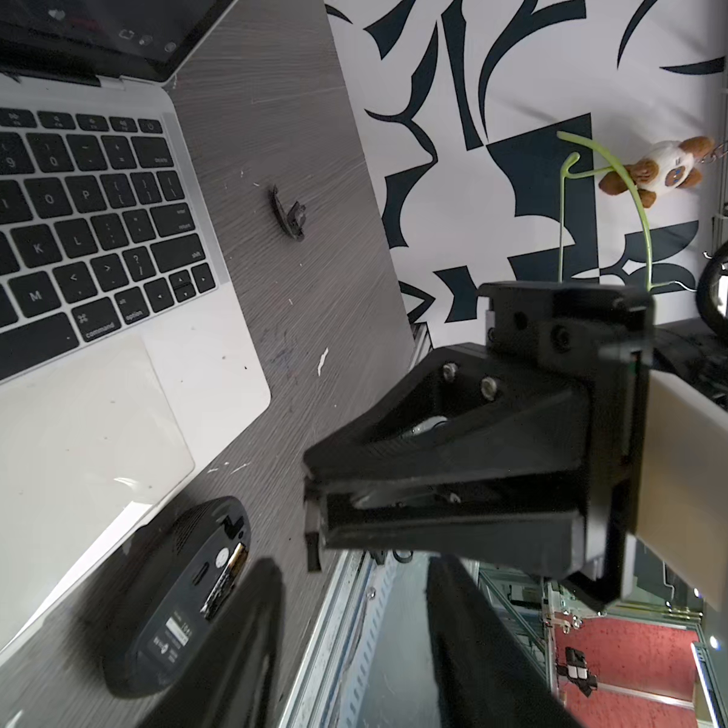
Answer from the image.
[request] Along the approach direction, how far is the laptop at (8, 370) past the fingertips, in cm? Round it. Leave out the unit.
[reply] 9
[request] Tell me which way, left or right, the TCP should go for the laptop at (8, 370).
[reply] left
